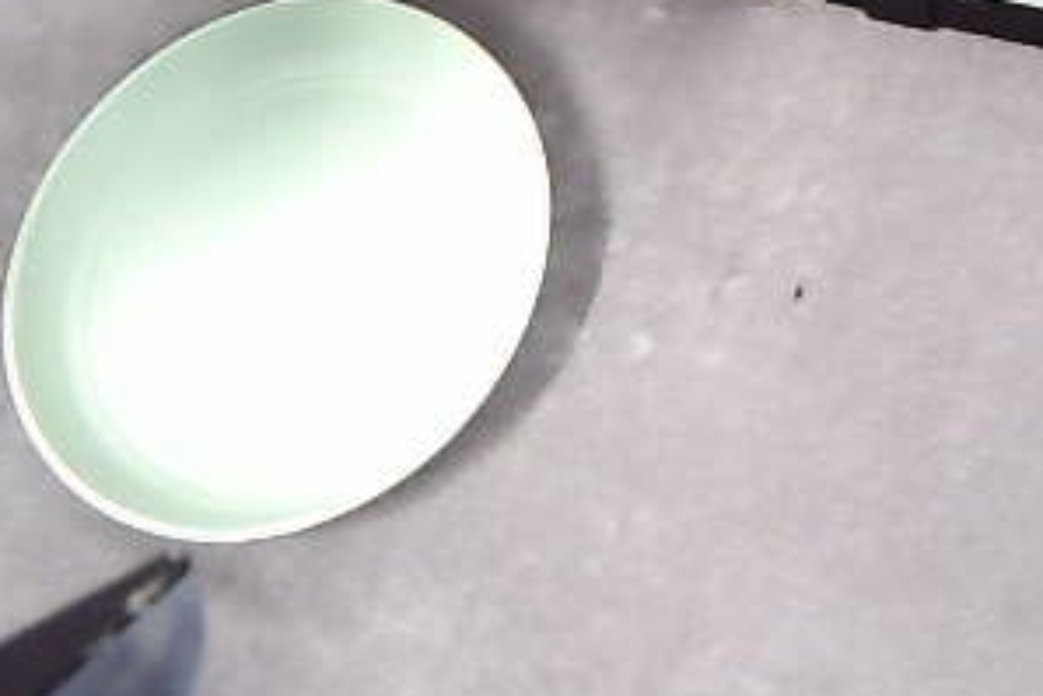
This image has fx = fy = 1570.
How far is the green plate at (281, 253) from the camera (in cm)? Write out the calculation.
Actual size ≈ 19.7 cm
Edge pixels: (28, 434), (524, 104)
Size in pixels = √((524 − 28)² + (434 − 104)²) = 596 px
Distance = focal length × actual size / size in pixels = 1570 × 19.7 / 596 = 51.9 cm
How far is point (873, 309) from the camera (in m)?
0.496
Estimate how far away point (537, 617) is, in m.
0.487
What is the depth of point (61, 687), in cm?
10.2
